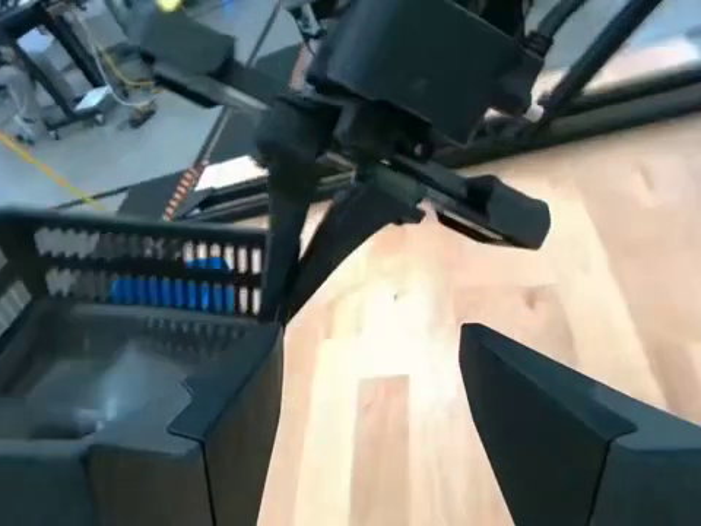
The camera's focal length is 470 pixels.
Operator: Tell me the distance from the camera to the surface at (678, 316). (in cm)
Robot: approx. 38.2 centimetres
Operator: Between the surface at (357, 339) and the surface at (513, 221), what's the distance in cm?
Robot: approx. 28.9 centimetres
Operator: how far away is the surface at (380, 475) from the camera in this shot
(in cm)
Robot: approx. 37.2 centimetres
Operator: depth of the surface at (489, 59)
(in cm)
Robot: approx. 14.4 centimetres
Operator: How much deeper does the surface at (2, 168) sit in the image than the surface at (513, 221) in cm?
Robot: approx. 362.0 centimetres
